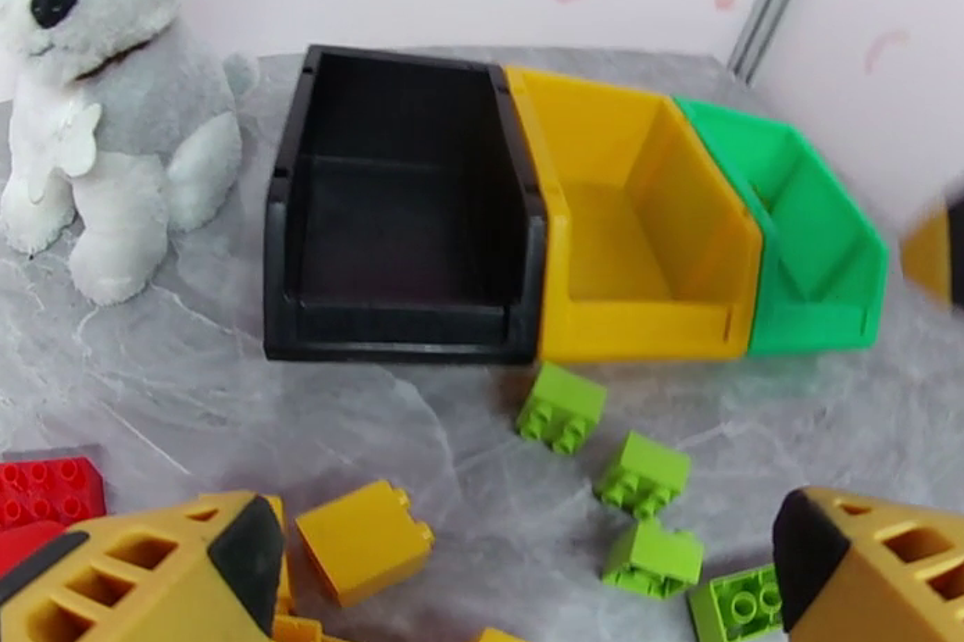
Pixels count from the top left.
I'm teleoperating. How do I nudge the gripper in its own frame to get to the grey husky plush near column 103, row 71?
left by 18.6 centimetres, then up by 6.2 centimetres, then forward by 14.5 centimetres
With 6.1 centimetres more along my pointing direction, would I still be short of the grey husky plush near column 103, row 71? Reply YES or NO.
YES
